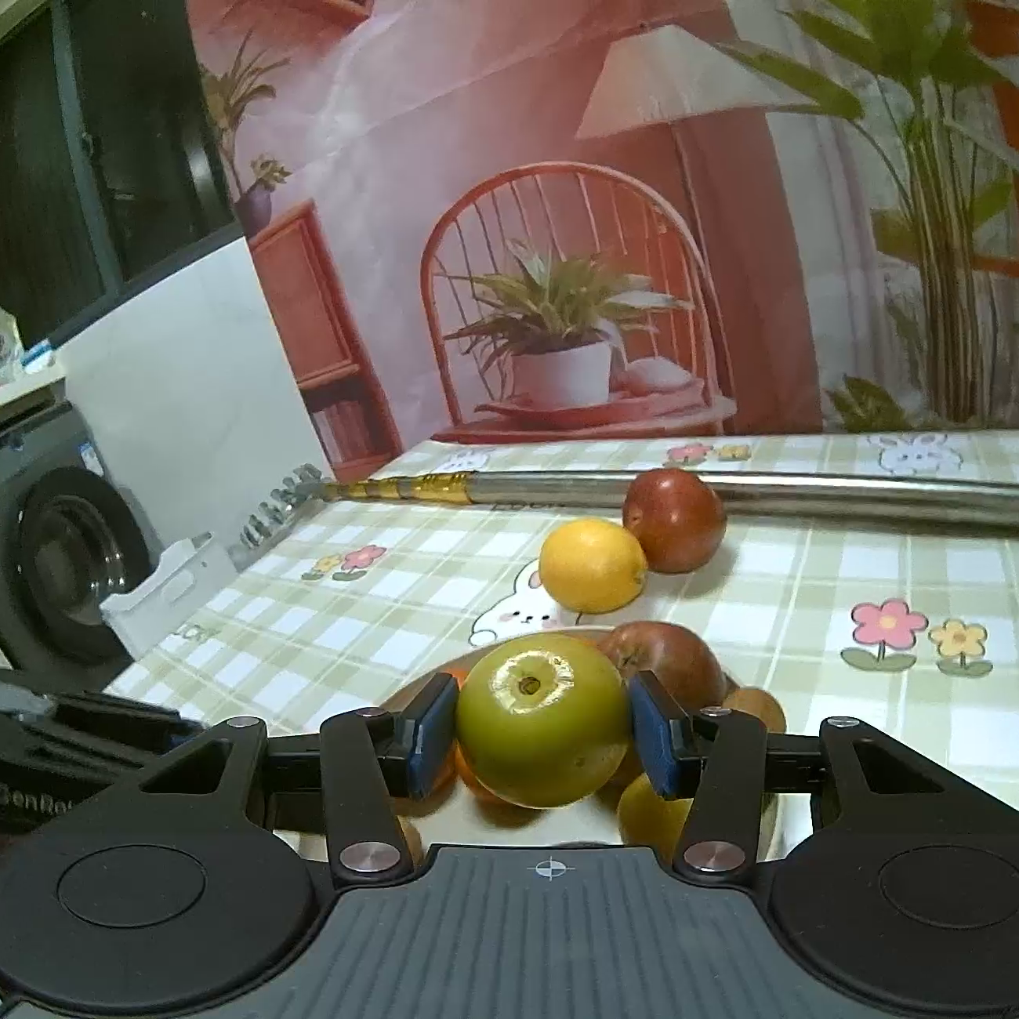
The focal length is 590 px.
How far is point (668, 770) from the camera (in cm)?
9.8
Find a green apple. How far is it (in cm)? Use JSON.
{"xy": [544, 722], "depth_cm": 12.4}
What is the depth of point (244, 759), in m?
0.08
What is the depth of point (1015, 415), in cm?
51.5
